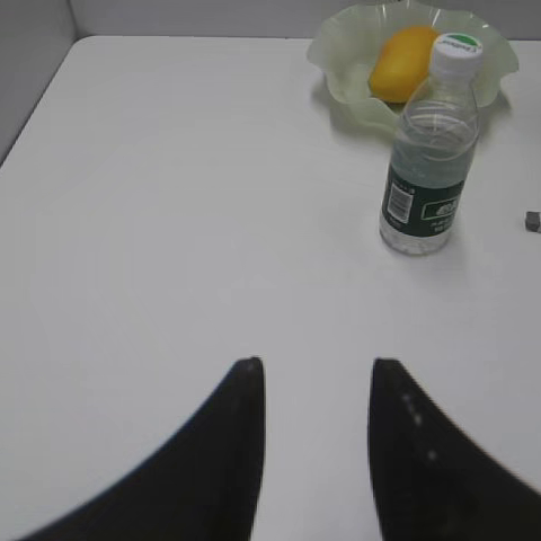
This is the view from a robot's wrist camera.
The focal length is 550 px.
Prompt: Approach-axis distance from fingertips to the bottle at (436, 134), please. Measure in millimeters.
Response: 278 millimeters

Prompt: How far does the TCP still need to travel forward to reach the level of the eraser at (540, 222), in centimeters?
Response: 34.7 centimeters

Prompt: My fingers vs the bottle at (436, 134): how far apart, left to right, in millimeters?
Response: right by 85 millimeters

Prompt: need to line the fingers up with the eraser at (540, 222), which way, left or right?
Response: right

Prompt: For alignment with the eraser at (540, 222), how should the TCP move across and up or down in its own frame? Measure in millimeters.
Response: right by 194 millimeters / down by 70 millimeters

